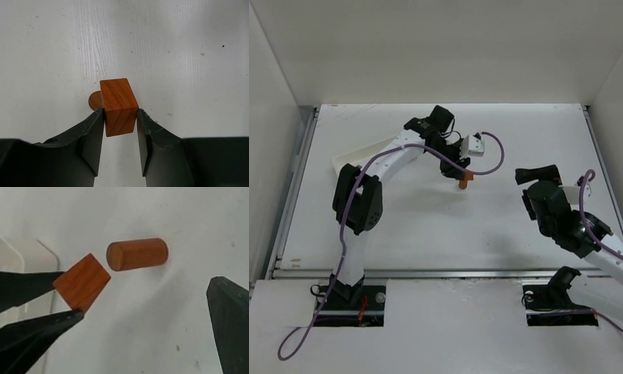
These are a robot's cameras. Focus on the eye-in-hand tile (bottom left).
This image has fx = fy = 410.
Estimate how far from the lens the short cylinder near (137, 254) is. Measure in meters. 0.392 meters
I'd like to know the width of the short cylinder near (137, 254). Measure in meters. 0.028 meters
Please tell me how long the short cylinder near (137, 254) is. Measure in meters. 0.066 meters
